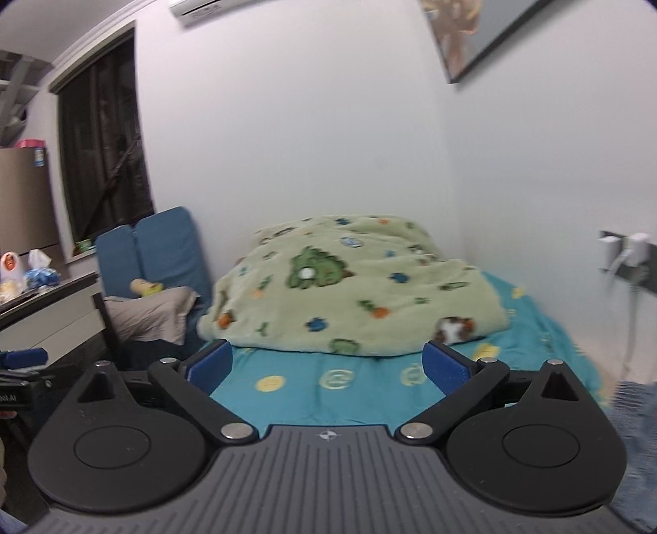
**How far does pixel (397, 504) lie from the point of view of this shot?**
Pixel (397, 504) is at a depth of 3.7 centimetres.

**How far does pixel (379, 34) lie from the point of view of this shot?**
Pixel (379, 34) is at a depth of 109.9 centimetres.

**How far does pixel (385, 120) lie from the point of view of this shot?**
Pixel (385, 120) is at a depth of 121.4 centimetres.

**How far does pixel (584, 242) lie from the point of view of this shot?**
Pixel (584, 242) is at a depth of 48.2 centimetres.

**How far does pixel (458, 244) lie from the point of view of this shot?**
Pixel (458, 244) is at a depth of 132.5 centimetres.

